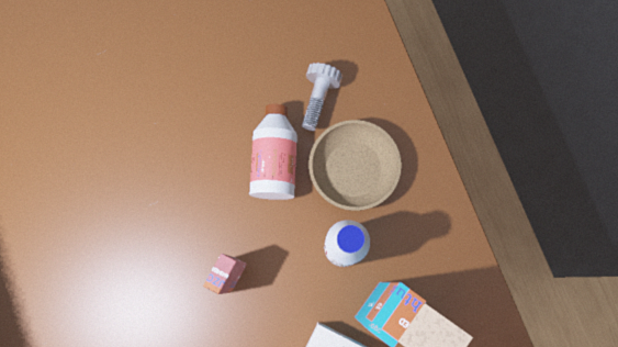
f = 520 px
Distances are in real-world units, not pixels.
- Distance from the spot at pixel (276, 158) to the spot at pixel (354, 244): 17.0 cm
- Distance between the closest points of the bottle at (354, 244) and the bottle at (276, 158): 6.7 cm
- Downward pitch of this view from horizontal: 78°
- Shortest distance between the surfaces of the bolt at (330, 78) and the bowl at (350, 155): 1.3 cm
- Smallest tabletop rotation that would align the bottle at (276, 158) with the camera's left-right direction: 88°
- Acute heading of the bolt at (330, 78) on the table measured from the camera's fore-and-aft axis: 20°
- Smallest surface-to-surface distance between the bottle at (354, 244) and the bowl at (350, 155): 2.1 cm
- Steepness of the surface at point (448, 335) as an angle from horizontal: 11°
